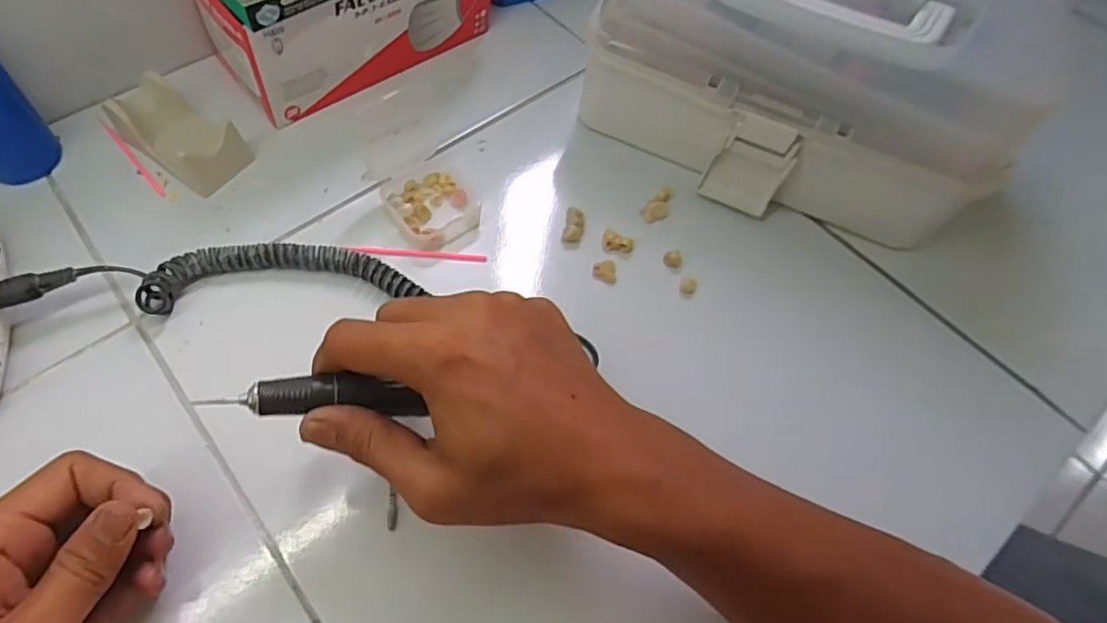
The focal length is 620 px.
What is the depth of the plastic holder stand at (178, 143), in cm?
44.1
